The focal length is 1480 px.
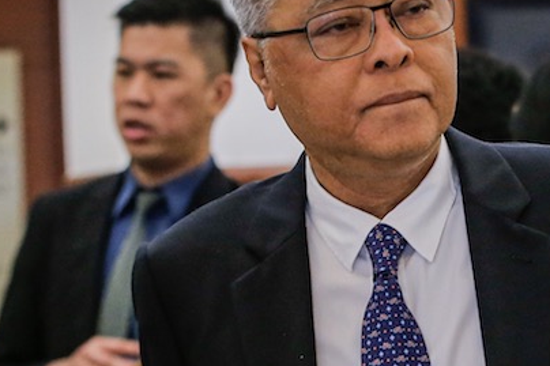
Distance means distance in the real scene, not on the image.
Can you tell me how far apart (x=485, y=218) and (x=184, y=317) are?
0.39 metres

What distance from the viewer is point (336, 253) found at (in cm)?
177

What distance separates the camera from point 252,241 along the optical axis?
70.4 inches

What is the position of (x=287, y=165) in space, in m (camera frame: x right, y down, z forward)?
(0.04, -0.06, 4.90)

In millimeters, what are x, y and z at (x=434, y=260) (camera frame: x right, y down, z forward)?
(189, 91, 1742)

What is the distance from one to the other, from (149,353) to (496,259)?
0.45 m

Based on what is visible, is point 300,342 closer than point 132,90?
Yes

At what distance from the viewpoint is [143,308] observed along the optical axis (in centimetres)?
183

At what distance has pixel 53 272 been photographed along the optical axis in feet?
10.2

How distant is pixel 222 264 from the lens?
70.8 inches

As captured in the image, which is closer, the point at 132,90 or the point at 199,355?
the point at 199,355

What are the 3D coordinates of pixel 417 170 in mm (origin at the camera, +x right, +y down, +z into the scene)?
(171, -15, 1782)

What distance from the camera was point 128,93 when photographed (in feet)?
10.4

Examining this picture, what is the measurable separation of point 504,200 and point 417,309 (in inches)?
6.4

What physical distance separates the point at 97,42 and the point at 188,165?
89.8 inches

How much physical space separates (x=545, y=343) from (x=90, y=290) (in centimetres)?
158

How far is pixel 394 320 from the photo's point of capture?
1.69m

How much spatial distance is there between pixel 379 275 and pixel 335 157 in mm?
154

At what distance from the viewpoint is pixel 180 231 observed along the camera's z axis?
1.86m

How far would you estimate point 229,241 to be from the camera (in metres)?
1.81
